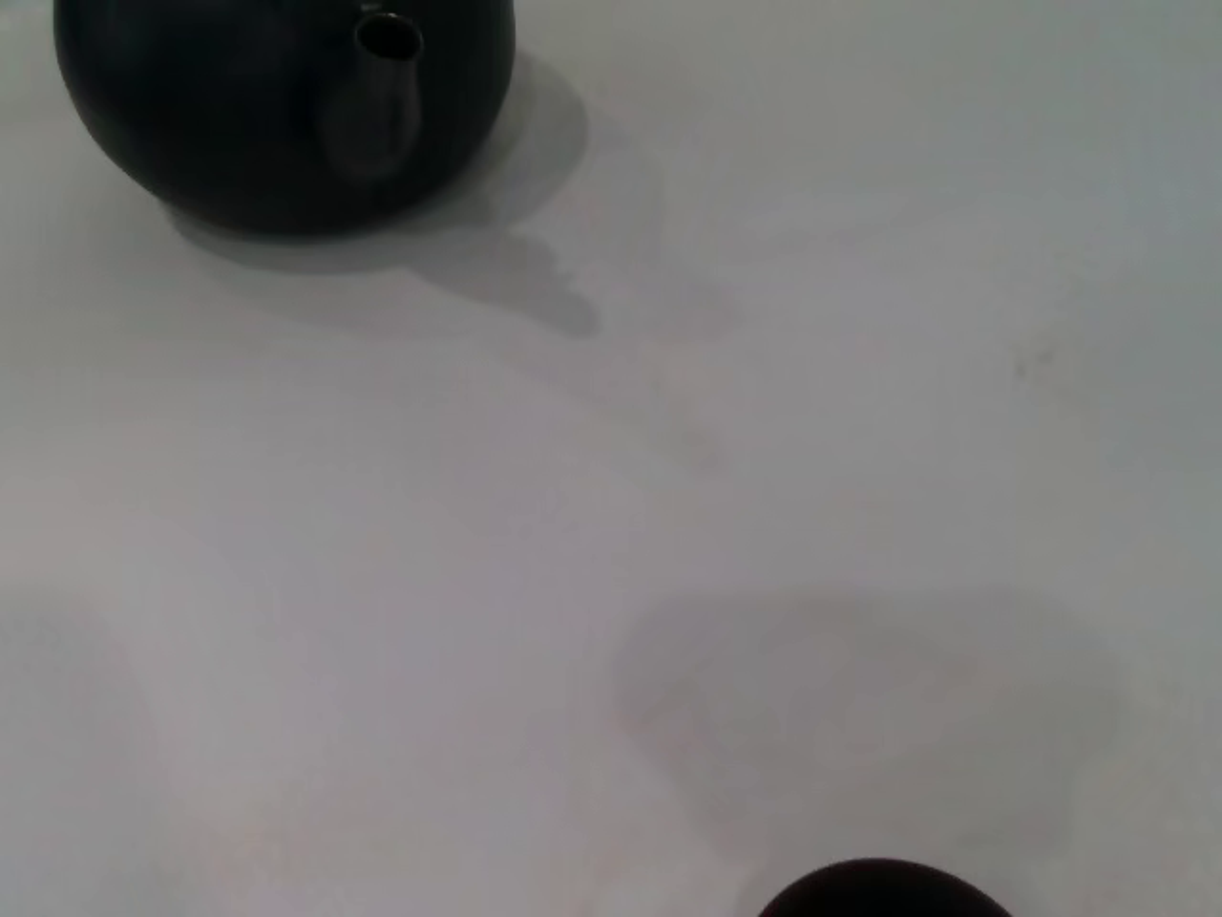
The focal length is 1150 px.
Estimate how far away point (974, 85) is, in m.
0.399
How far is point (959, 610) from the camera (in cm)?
26.2
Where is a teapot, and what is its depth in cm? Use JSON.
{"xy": [270, 115], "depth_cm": 30.9}
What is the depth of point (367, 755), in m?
0.248
